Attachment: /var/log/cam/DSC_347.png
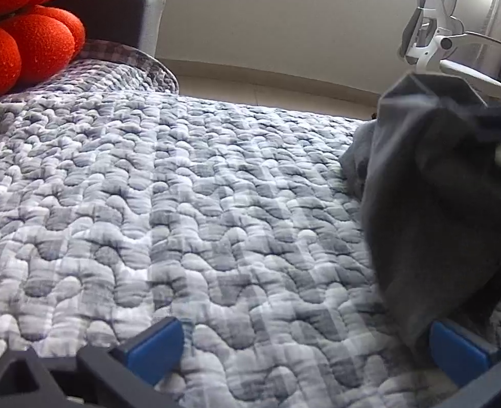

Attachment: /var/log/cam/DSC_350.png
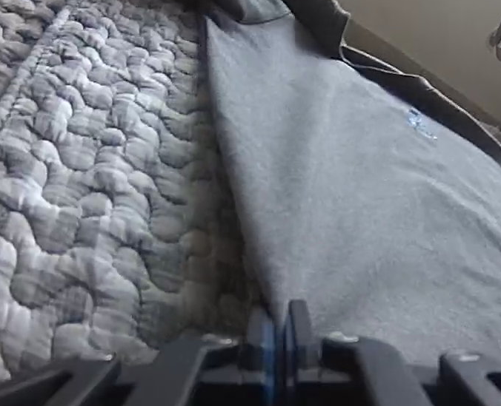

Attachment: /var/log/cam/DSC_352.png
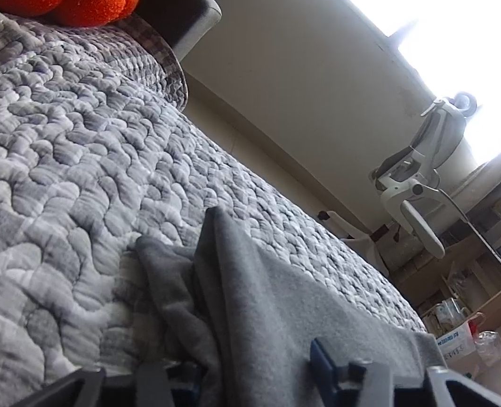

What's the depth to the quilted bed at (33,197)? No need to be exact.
It's roughly 5 inches from the lens.

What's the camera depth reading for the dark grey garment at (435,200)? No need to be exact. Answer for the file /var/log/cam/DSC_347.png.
I'd say 7 inches.

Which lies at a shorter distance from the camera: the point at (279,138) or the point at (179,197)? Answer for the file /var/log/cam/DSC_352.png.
The point at (179,197), by the look of it.

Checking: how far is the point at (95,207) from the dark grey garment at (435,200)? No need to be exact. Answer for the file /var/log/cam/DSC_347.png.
About 7 inches.

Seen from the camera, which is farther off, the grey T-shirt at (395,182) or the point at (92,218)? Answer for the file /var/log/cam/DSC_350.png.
The grey T-shirt at (395,182) is farther.

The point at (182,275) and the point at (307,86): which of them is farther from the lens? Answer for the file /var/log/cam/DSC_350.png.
The more distant is the point at (307,86).

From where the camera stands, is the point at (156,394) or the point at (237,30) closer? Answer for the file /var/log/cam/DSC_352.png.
That would be the point at (156,394).

